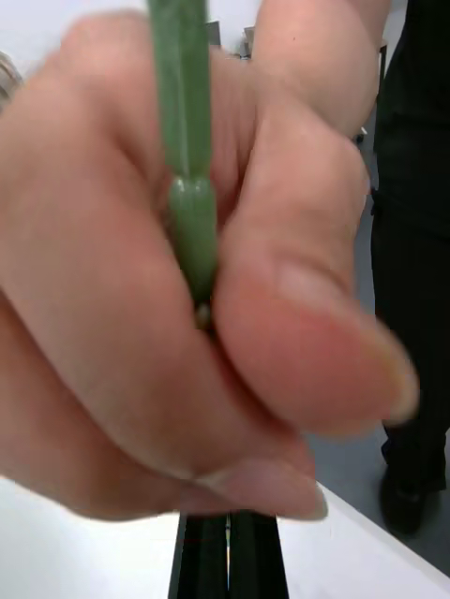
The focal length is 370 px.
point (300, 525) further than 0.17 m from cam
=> Yep
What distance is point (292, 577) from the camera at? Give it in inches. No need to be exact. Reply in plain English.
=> Measured from the camera, point (292, 577) is 12 in away.
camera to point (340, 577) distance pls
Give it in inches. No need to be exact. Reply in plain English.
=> The depth of point (340, 577) is 12 in.
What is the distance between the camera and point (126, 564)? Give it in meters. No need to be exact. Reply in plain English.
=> The z-distance from the camera to point (126, 564) is 0.34 m.
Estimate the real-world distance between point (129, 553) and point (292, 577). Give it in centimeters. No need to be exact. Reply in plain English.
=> distance from point (129, 553) to point (292, 577) is roughly 15 cm
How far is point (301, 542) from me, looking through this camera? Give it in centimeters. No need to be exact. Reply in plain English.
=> The depth of point (301, 542) is 33 cm.
